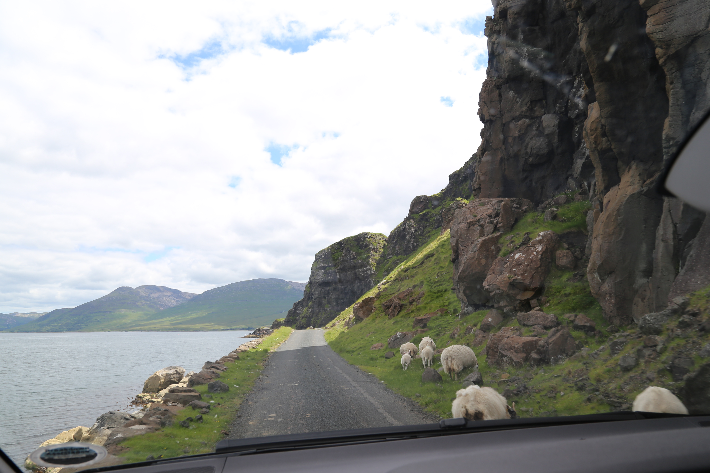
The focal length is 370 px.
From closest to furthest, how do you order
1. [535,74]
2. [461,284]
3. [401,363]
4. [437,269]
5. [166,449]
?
[166,449] < [401,363] < [461,284] < [535,74] < [437,269]

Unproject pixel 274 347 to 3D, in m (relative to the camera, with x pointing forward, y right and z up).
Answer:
(39.85, -8.68, -12.00)

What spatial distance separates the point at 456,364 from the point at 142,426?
40.5 ft

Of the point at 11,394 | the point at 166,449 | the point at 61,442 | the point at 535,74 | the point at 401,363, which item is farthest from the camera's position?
the point at 535,74

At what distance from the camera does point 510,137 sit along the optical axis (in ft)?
110

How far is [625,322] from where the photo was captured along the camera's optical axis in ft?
46.3

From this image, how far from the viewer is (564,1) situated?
1834 centimetres

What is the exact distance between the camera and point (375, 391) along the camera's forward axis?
13.5 m

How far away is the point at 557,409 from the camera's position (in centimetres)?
925

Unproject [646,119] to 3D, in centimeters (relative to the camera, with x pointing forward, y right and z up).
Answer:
(1516, 1193, 477)

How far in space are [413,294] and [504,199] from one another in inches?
663

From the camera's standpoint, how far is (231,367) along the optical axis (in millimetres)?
17373

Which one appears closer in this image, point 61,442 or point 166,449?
point 61,442

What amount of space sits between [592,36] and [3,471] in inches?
854

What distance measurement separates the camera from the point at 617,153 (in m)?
16.5

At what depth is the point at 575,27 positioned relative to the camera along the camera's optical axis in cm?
2606

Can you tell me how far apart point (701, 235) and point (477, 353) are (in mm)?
9807

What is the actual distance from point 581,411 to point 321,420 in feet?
20.4

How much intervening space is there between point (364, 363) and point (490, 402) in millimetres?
17071

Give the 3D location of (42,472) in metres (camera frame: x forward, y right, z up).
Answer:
(3.04, -2.57, -1.95)

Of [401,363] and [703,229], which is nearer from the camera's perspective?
[703,229]

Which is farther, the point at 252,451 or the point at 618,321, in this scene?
the point at 618,321

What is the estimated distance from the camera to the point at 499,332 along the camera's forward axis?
17.5m
